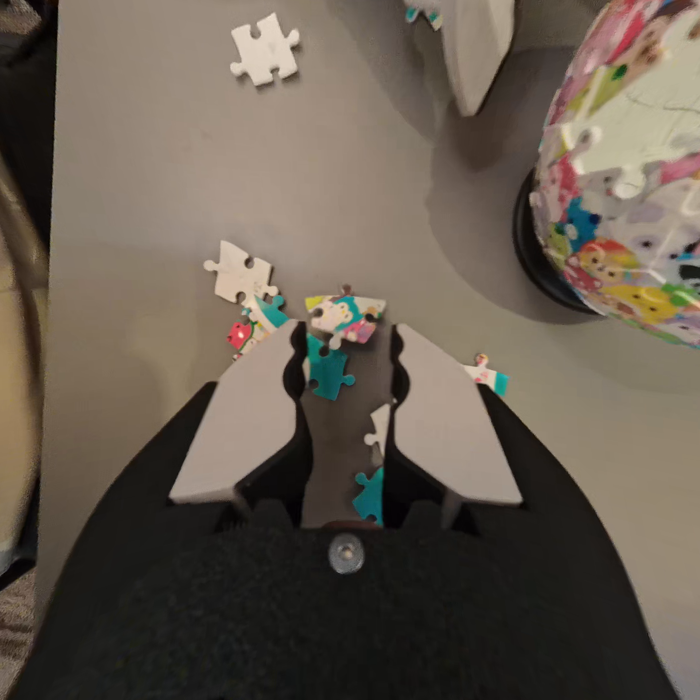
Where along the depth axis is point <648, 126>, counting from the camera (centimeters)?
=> About 6.6 centimeters.
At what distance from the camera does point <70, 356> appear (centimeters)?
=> About 16.1 centimeters.
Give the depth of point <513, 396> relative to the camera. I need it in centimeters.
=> About 15.3 centimeters.
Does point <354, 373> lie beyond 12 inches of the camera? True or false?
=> False.
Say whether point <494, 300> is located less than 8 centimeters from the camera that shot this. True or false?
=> False.
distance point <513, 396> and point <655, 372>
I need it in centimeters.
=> About 7.2 centimeters.
